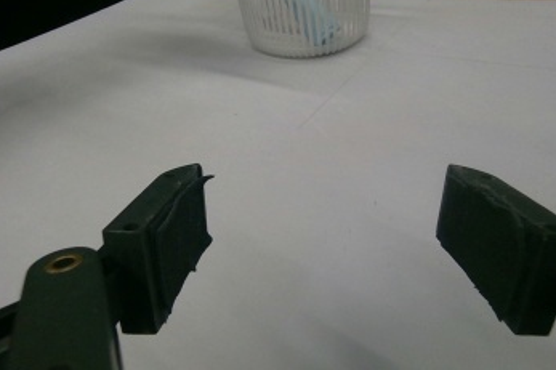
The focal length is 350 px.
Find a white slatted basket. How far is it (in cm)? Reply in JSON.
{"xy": [303, 16], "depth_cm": 29.2}
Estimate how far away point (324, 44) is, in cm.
31.2
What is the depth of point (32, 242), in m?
0.199
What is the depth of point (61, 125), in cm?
29.6
